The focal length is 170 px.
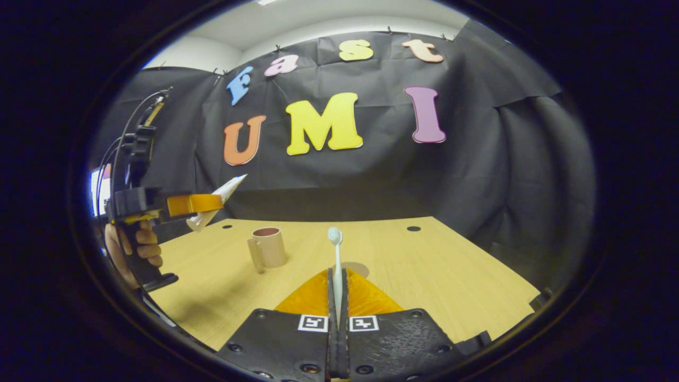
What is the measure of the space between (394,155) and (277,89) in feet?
2.522

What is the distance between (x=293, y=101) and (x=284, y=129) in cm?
18.5

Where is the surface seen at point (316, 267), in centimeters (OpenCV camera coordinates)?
(-6.1, 20.2, 38.0)

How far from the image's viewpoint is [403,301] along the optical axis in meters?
0.228

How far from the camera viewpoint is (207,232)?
62.8 cm

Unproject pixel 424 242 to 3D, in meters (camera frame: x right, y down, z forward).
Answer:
(0.255, 0.163, 0.461)

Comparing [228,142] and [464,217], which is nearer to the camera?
[464,217]

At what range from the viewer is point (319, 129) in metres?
0.722

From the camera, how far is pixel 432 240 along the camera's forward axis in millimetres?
463

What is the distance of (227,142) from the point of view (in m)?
0.831

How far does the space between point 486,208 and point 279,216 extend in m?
1.019

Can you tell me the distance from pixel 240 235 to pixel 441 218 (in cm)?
89.6

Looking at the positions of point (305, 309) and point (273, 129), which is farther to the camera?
point (273, 129)

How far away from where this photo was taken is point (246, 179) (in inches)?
32.28

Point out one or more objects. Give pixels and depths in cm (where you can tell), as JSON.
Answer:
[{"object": "bench", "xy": [451, 275], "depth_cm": 26.8}, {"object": "wall", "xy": [504, 175]}, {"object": "cup", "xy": [268, 246], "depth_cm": 36.2}]

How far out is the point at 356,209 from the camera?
761 millimetres

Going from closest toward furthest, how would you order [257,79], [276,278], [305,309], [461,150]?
[305,309], [276,278], [461,150], [257,79]

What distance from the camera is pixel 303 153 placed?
2.472 feet
